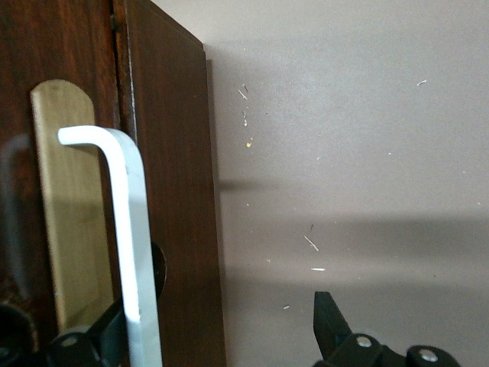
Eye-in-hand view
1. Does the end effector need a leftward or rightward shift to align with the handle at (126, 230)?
left
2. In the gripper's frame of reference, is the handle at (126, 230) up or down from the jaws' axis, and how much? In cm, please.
up: 4.8
